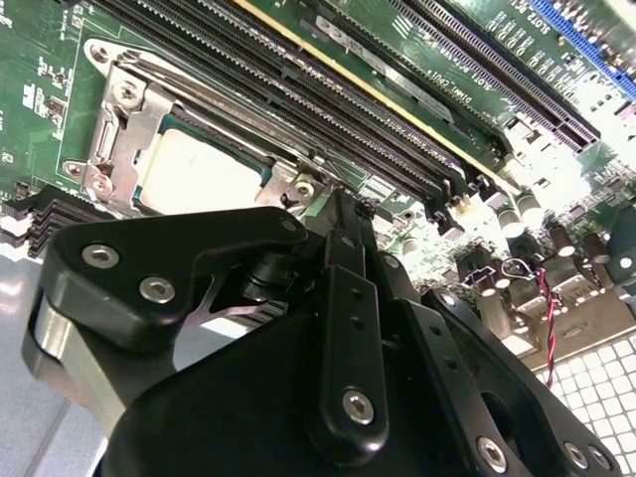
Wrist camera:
Q1. Is point x=158, y=89 in front of point x=370, y=191, as seen from the camera? Reply YES or NO.
A1. YES

Q2. Would you say point x=514, y=144 is behind point x=455, y=426, depth-wise, from the camera's view? Reply YES or NO.
A2. YES

Q3. Point x=364, y=104 — depth, in millimeters?
A3. 130 millimetres

Q4. How much distance separates the camera from point x=169, y=313, in millimeters?
A4. 68 millimetres

Q5. Find the depth of point x=423, y=398. Give it in millimeters.
A5. 76 millimetres

